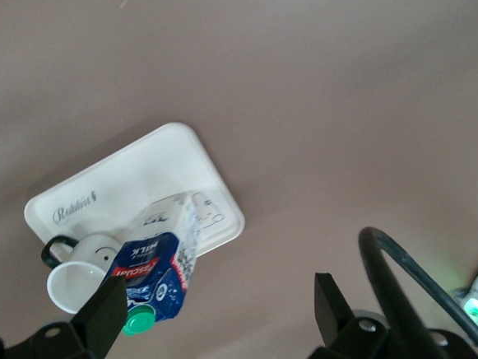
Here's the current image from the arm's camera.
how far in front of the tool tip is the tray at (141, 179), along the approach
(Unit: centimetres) 33.9 cm
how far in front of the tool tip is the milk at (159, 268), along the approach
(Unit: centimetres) 15.1 cm
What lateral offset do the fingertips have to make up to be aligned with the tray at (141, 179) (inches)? left: 5.6 in
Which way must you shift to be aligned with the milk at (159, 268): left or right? left
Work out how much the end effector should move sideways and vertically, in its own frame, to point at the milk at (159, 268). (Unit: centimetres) left: 7.1 cm / down: 6.5 cm
